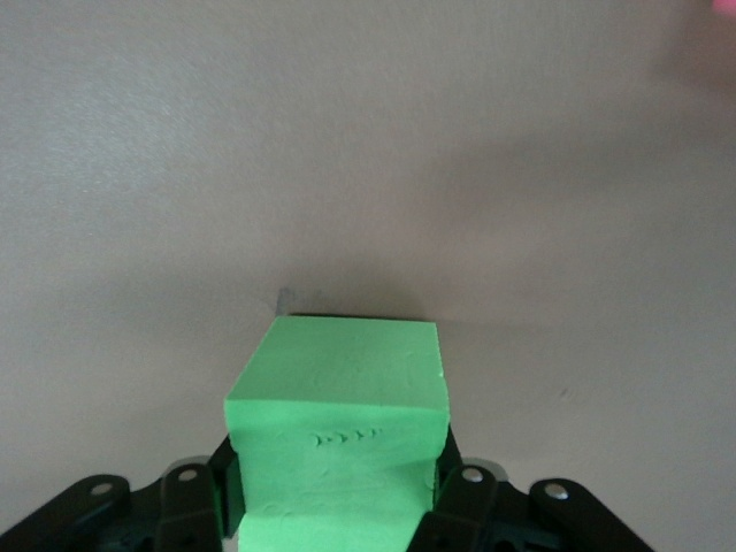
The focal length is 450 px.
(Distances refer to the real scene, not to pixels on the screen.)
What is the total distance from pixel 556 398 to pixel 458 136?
11.1cm

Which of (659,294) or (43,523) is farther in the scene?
(659,294)

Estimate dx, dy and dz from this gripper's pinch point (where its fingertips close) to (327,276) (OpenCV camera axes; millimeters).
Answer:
(-7, -64, 9)

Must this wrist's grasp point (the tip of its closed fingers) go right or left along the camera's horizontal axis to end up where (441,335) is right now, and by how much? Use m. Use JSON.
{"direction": "right", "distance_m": 0.038}

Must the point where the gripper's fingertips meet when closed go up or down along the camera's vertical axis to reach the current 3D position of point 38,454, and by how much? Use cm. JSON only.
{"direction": "down", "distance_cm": 2.0}

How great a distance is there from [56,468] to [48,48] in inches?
7.24

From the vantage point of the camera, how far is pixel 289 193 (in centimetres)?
16.5

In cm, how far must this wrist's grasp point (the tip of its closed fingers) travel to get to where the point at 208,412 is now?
6.9

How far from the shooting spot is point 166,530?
0.284 ft

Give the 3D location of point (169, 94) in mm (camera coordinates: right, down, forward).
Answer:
(-72, -66, 158)

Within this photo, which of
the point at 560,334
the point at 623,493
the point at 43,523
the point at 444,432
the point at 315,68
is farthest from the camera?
the point at 623,493

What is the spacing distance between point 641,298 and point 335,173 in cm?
12.4

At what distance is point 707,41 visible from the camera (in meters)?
0.142

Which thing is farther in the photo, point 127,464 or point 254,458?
point 127,464

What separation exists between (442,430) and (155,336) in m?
0.129

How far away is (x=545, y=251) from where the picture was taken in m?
0.164

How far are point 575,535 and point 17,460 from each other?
24.5 centimetres

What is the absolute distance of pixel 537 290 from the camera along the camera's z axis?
16.8 centimetres

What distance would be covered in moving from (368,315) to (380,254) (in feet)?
0.083

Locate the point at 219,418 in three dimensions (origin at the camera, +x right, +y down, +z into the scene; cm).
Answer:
(-6.7, 6.1, 19.6)

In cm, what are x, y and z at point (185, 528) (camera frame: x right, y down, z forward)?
(-3.7, 4.9, 8.7)

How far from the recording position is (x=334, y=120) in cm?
15.7

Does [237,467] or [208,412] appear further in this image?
[208,412]

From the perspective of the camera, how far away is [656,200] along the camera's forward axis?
15.7 centimetres

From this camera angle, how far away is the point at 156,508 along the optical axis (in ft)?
0.351

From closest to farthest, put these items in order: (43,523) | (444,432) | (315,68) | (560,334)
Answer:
(43,523) → (444,432) → (315,68) → (560,334)

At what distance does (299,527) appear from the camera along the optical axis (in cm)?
13.1
